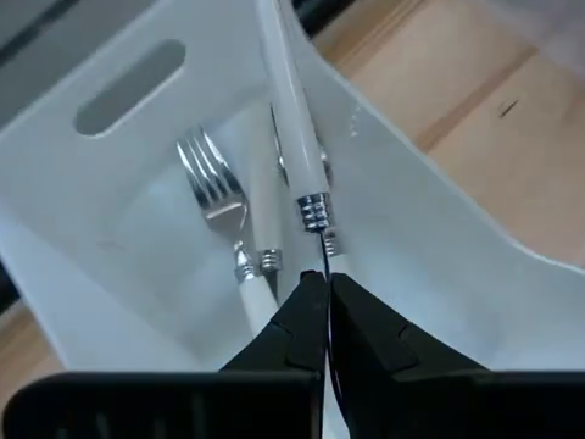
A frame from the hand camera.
Q1. Okay, the spot at pixel <352, 71> versus the spot at pixel <17, 224>: which one's closer to the camera?
A1. the spot at pixel <17, 224>

Q2. Estimate the real-world distance between the spot at pixel <557, 179> and the spot at pixel <272, 301>. Measure in millimeters. No need to be exact. Write numbers in words.
A2. one hundred fifty-two millimetres

Q3. i need the depth for the spot at pixel <10, 157>
Measure in millimeters. No need to be exact. Write numbers in words.
A3. one hundred fifty-three millimetres

Q4. camera to the spot at pixel <441, 193> distance pls
Measure in millimeters. No need to be exact. Write numbers in words.
A4. one hundred ninety-nine millimetres

Q5. I want to know how far the spot at pixel <503, 248> is from the camera. Measure in millimeters. No need to be exact. Write numbers in words.
A5. one hundred eighty-nine millimetres

Q6. Estimate depth: the spot at pixel <557, 179>. Measure in millimeters. No need to be exact. Write numbers in words.
A6. one hundred ninety-four millimetres

Q7. In three-dimensional space, how far apart are the spot at pixel <17, 224> and the spot at pixel <10, 157> in millimeters? No need to be exact. Write numbers in words.
A7. twenty-six millimetres

Q8. How far from the camera would you say the spot at pixel <272, 301> is in millimeters? No need to be exact. Write numbers in words.
A8. one hundred seventy-five millimetres

